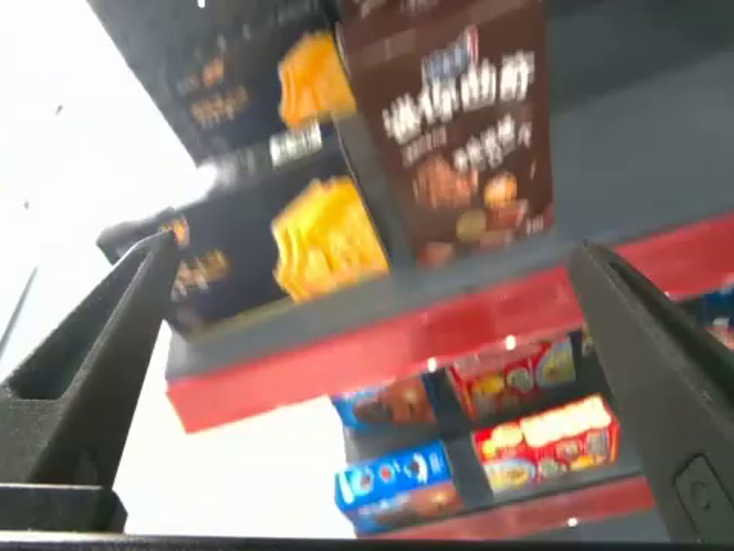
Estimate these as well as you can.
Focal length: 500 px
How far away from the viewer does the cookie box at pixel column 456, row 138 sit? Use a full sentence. The image puts the cookie box at pixel column 456, row 138 at a depth of 28.0 centimetres.
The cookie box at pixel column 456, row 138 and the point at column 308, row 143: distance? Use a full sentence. The distance separating the cookie box at pixel column 456, row 138 and the point at column 308, row 143 is roughly 8.5 centimetres.
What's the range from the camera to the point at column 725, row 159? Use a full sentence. In this image, the depth of the point at column 725, row 159 is roughly 32.8 centimetres.
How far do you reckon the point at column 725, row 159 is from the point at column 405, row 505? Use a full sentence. The real-world distance between the point at column 725, row 159 and the point at column 405, row 505 is approximately 46.8 centimetres.
